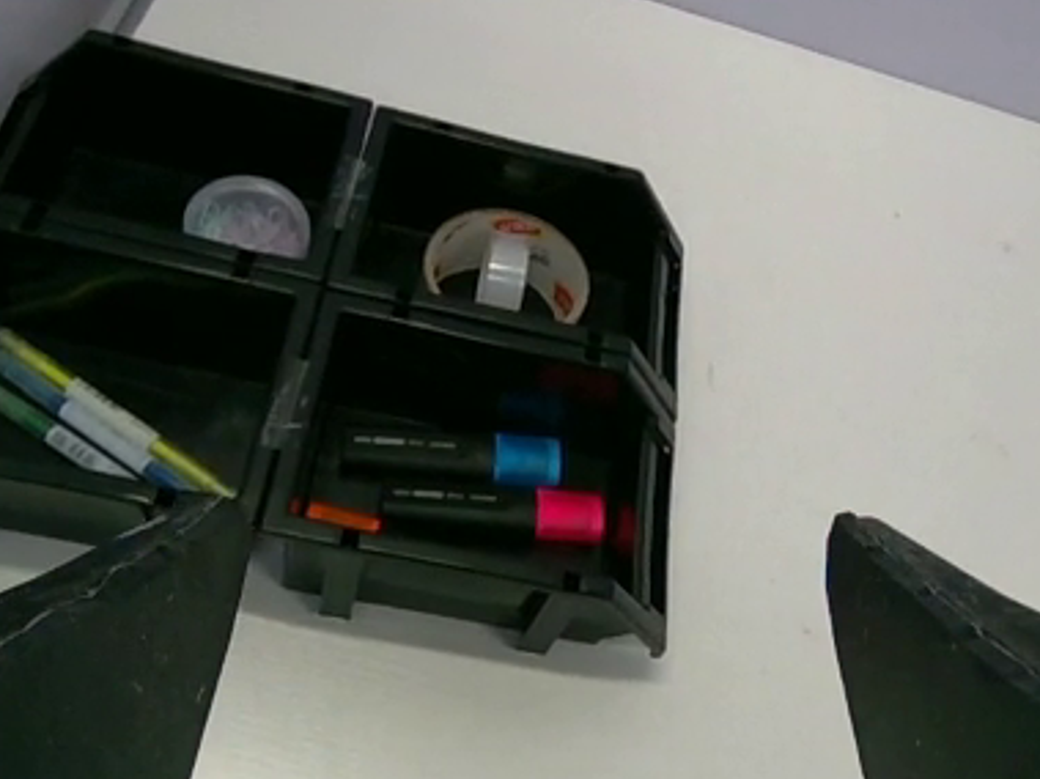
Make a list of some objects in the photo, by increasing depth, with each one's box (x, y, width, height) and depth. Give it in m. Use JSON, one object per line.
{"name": "black plastic storage bin", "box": [261, 293, 411, 363], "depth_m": 0.497}
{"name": "tape roll", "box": [181, 176, 129, 82], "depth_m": 0.519}
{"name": "black plastic storage bin", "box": [332, 110, 351, 307], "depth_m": 0.562}
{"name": "tape roll", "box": [423, 208, 167, 116], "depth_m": 0.573}

